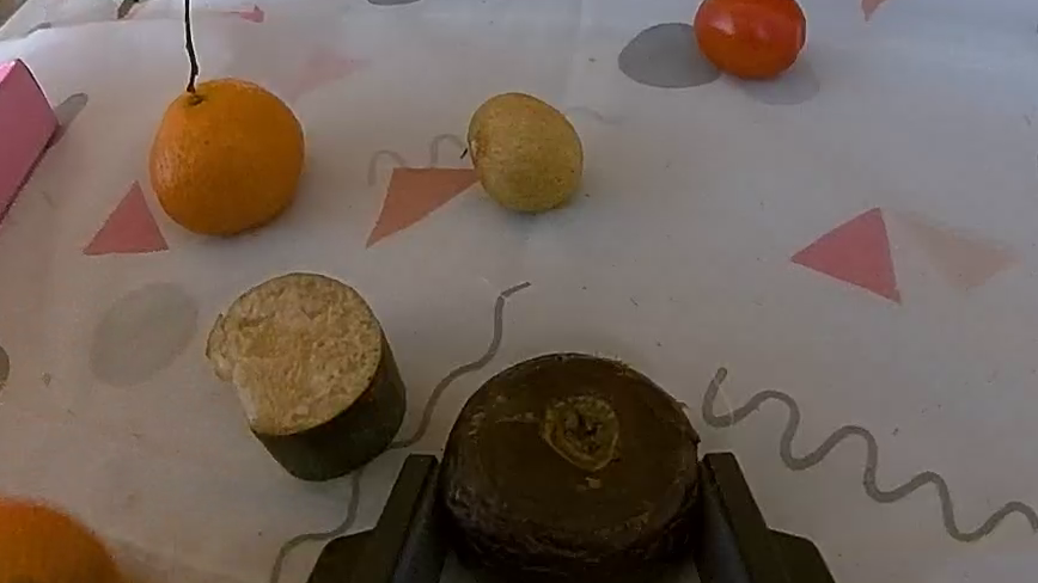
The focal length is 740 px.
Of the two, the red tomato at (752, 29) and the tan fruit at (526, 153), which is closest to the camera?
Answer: Comparing how far the red tomato at (752, 29) and the tan fruit at (526, 153) are from the camera, the nearer is the tan fruit.
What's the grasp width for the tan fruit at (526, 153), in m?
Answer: The tan fruit at (526, 153) measures 0.023 meters across.
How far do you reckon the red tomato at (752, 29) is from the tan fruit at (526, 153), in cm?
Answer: The Euclidean distance from the red tomato at (752, 29) to the tan fruit at (526, 153) measures 7.6 centimeters.
